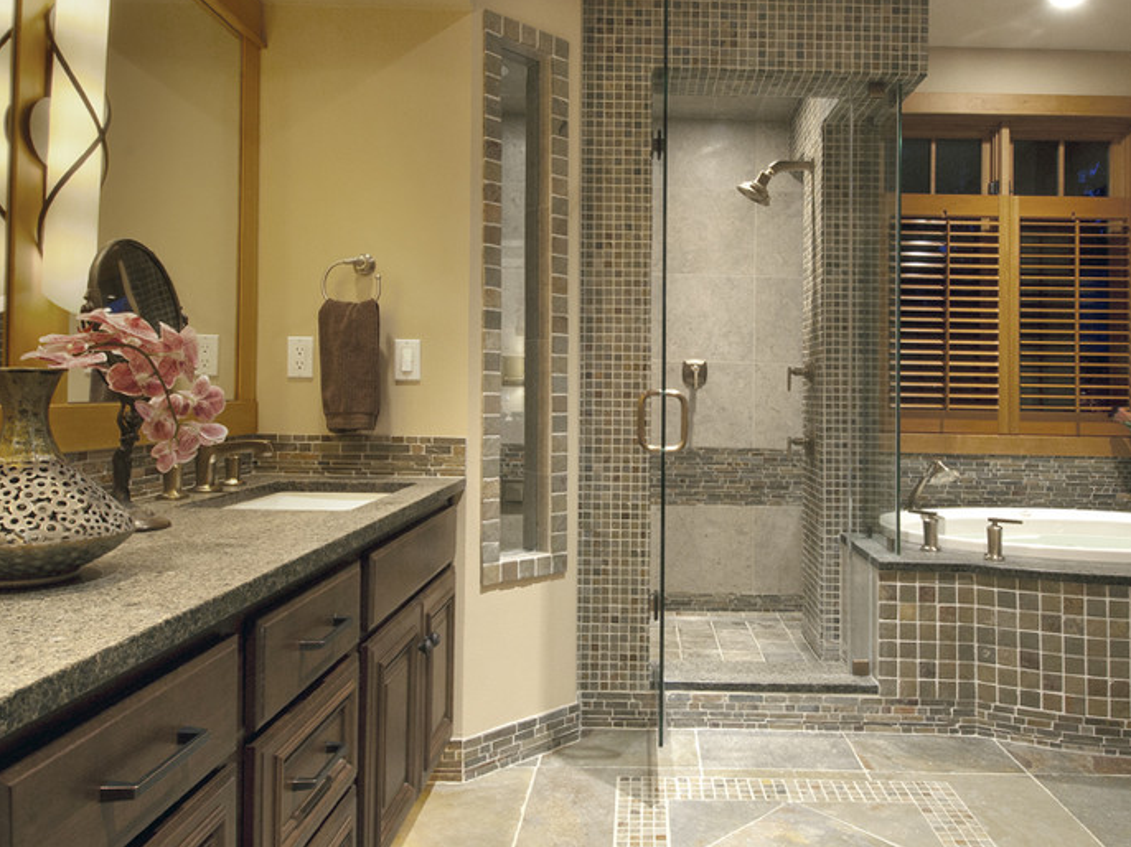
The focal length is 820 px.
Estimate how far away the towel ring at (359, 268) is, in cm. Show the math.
Endpoints: (321, 279), (381, 279)
Physical span ≈ 16.7 cm
Span in pixels = 381 − 321 = 60 px
Depth = focal length × physical span ÷ span in pixels = 820 × 16.7 ÷ 60 = 228.2 cm
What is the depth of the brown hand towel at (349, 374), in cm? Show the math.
Endpoints: (348, 301), (352, 434)
Physical span ≈ 35.9 cm
Span in pixels = √((352 − 348)² + (434 − 301)²) = 133 px
Depth = focal length × physical span ÷ span in pixels = 820 × 35.9 ÷ 133 = 221.3 cm
